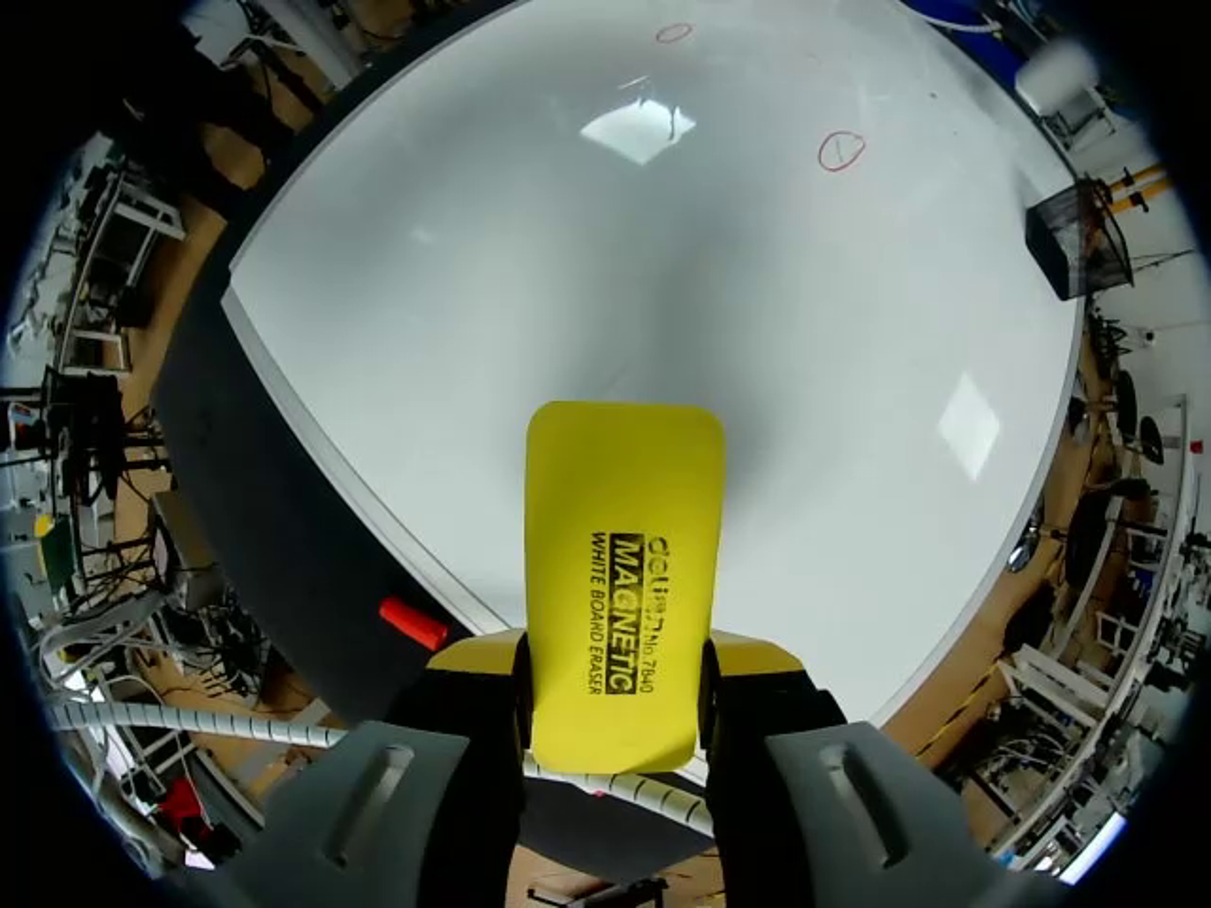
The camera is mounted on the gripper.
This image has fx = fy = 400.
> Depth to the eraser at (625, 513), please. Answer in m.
0.086
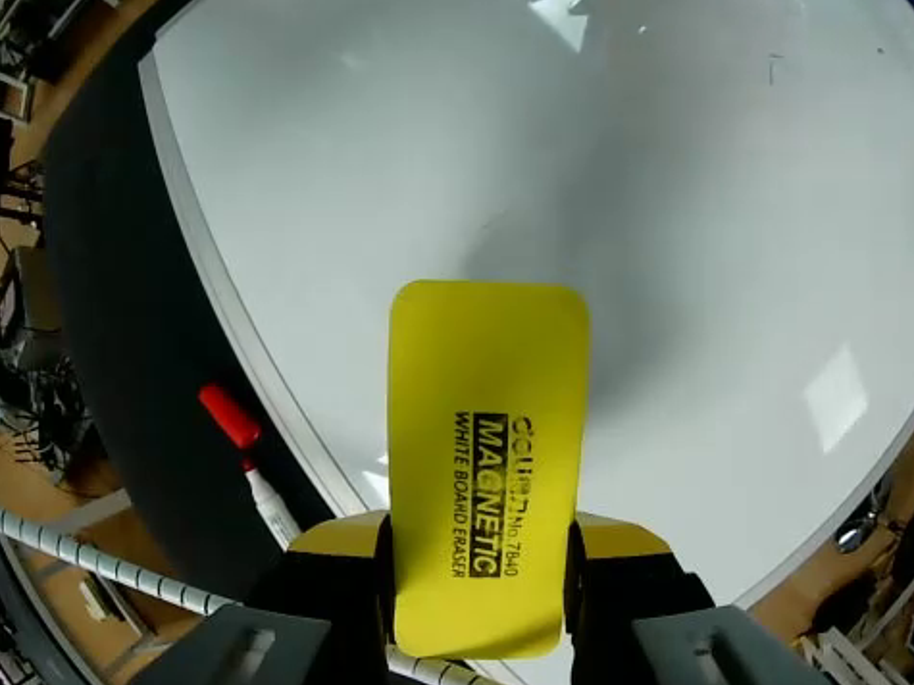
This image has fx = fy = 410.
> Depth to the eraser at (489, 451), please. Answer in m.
0.089
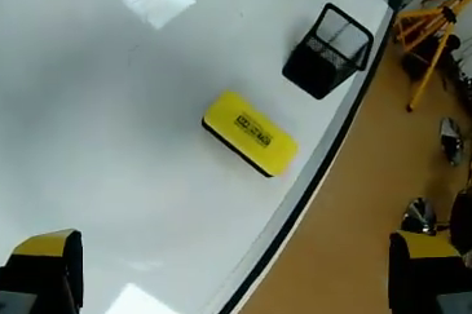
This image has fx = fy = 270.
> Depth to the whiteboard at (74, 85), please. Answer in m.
0.296
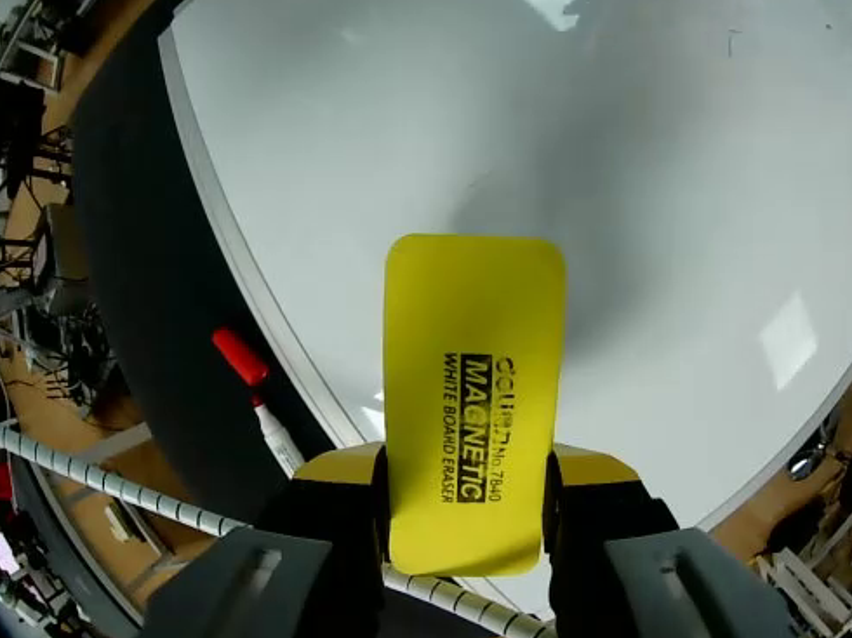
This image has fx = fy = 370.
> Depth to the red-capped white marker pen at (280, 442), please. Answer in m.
0.179
